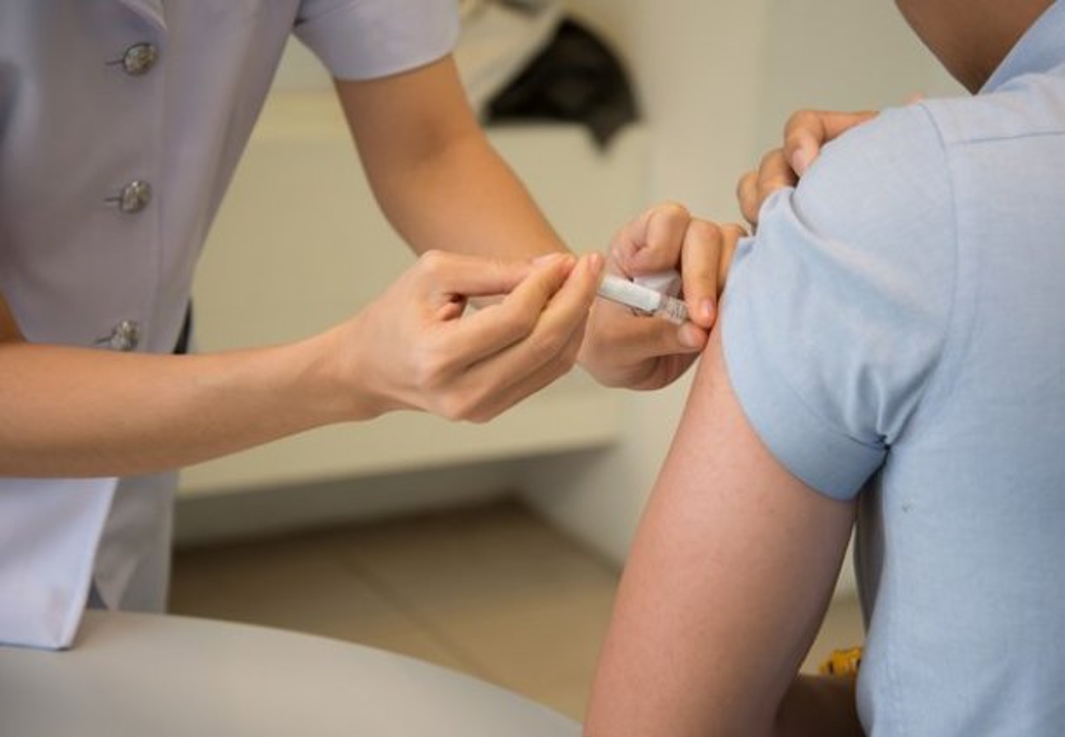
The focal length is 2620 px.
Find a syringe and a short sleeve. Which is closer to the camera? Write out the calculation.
Syringe: pixel (642, 299), depth ≈ 163.2 cm
Short sleeve: pixel (843, 300), depth ≈ 143.7 cm
Compare the depths: 143.7 < 163.2
Closer: short sleeve
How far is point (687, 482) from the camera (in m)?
1.518
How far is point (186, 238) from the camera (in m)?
1.903
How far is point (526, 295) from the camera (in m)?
1.568
